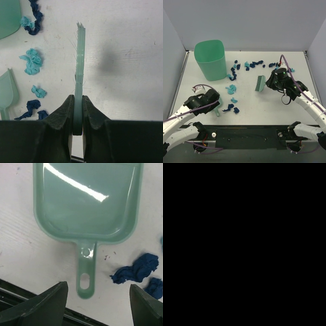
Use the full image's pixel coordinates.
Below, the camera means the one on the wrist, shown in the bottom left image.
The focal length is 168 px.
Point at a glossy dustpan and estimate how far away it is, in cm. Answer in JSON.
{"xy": [87, 201], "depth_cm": 23.8}
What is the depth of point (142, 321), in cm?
9.6
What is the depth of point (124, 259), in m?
0.279
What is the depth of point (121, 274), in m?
0.265
